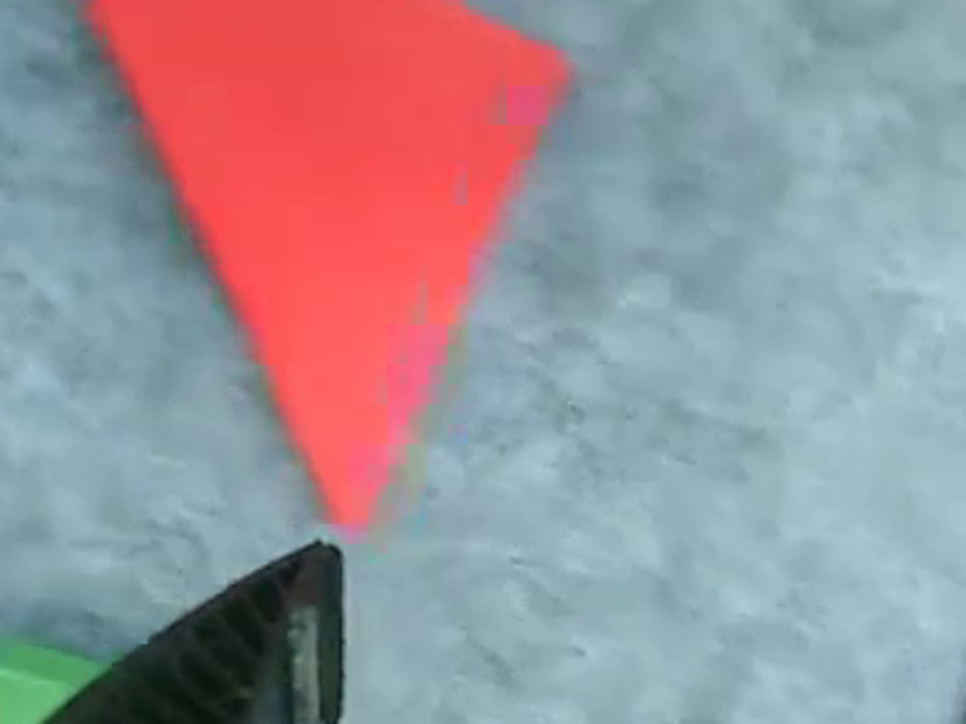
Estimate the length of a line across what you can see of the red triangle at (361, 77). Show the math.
True size ≈ 4.5 cm
Endpoints: (168, 171), (487, 17)
Size in the image = √((487 − 168)² + (171 − 17)²) = 354 px
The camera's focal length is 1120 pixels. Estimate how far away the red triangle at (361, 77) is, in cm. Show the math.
Depth = focal length × true size / size in the image = 1120 × 4.5 / 354 = 14.2 cm
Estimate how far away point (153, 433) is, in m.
0.155
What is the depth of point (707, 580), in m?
0.165
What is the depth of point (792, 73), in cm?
14.6
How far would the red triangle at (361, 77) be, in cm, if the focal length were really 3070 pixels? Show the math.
Depth = focal length × true size / size in the image = 3070 × 4.5 / 354 = 39.0 cm
